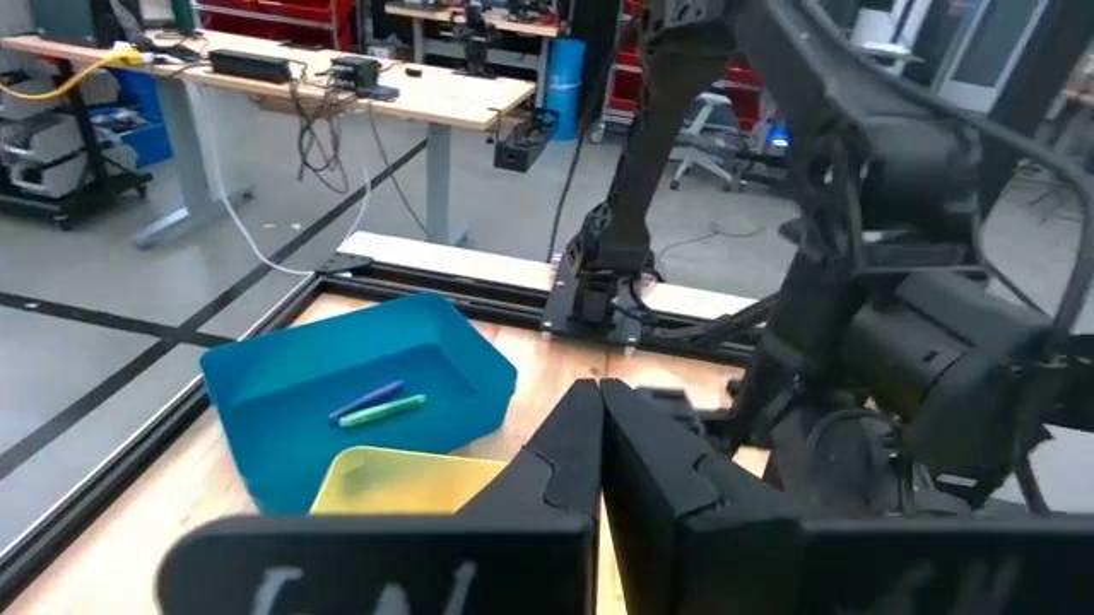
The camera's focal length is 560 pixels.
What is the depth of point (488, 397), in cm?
53.0
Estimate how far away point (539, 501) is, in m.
0.061
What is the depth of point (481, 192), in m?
3.444
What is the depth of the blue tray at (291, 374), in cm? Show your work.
Real size ≈ 26.9 cm
Opposite edges: (229, 442), (492, 347)
Size in the image = √((492 - 229)² + (442 - 347)²) = 280 px
Distance = focal length · real size / size in the image = 560 · 26.9 / 280 = 53.8 cm
